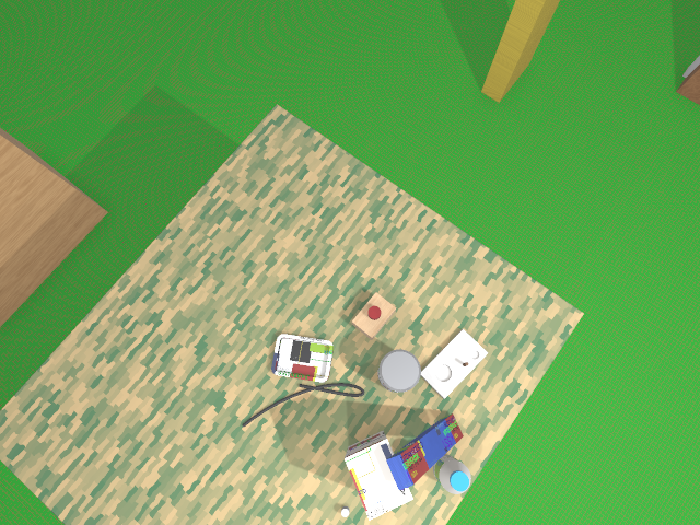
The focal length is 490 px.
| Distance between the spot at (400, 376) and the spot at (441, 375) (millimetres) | 135 |
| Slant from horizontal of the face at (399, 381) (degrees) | 0 |
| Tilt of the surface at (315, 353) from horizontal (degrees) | 0 |
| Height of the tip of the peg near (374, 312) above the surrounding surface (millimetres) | 16 |
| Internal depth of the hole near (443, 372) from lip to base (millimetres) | 7 |
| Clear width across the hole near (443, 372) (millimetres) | 33 |
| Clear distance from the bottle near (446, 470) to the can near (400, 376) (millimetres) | 136 |
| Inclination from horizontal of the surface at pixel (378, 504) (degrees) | 0 |
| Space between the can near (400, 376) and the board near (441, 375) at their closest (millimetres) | 7 |
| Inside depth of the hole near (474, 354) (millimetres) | 5 |
